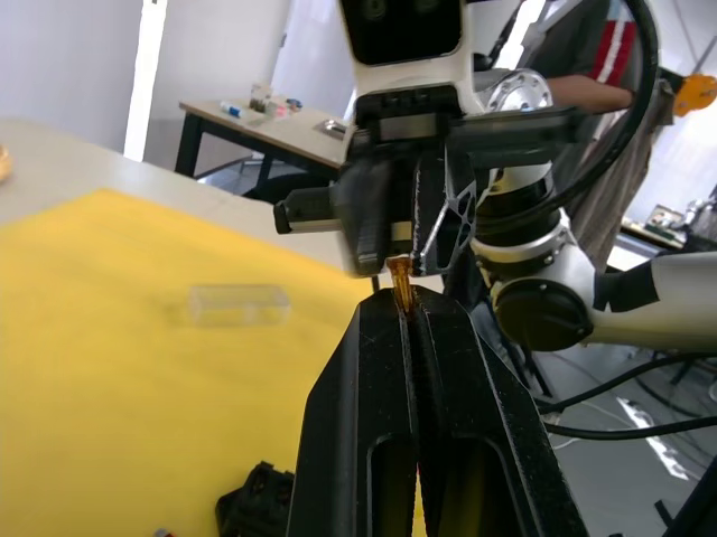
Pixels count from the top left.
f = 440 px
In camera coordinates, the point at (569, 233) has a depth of 0.308 m.
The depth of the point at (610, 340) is 0.326 m.
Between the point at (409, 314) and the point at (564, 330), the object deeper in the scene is the point at (564, 330).
